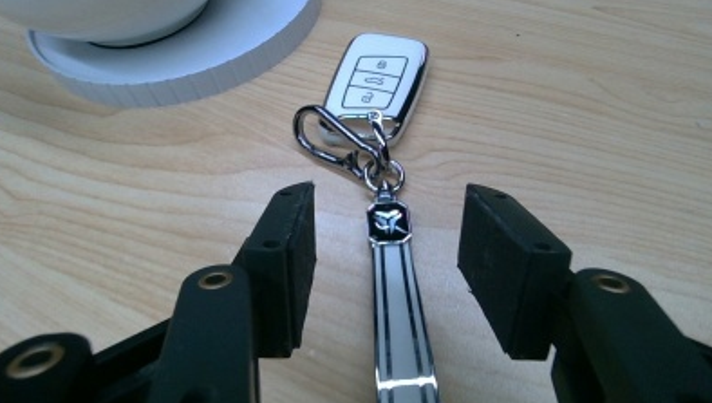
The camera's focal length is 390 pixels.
[INFO] the point at (259, 290) depth value: 75 millimeters
[INFO] the point at (241, 58) vs the point at (687, 261) nearer camera: The point at (687, 261)
[INFO] viewer distance to the point at (398, 295): 127 millimeters
[INFO] measured depth of the point at (268, 100): 196 millimeters
[INFO] real distance the point at (147, 85) to the point at (268, 100): 57 millimeters
